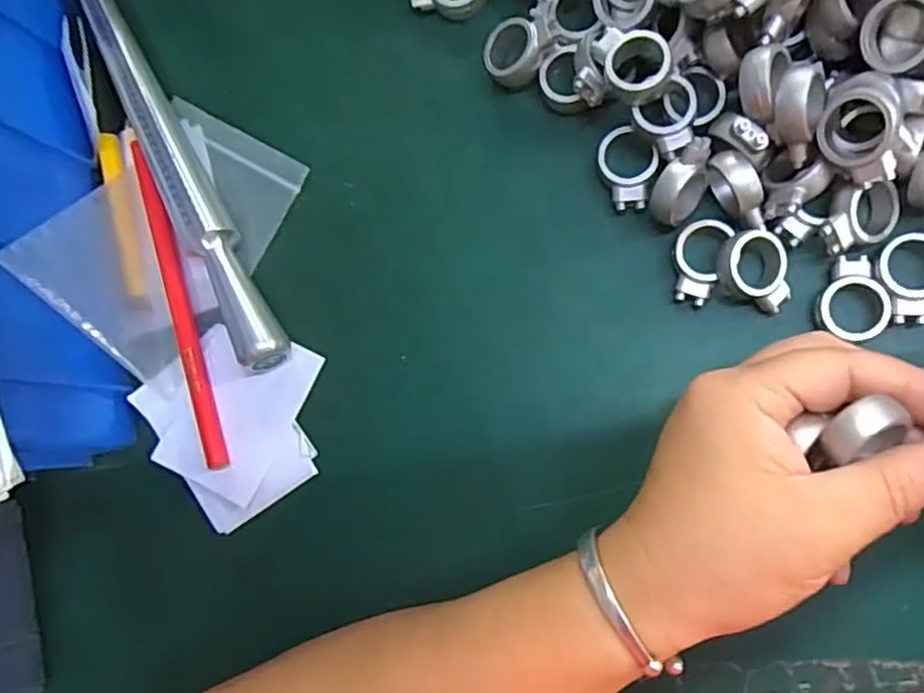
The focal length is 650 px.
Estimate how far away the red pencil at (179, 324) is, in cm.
29.1
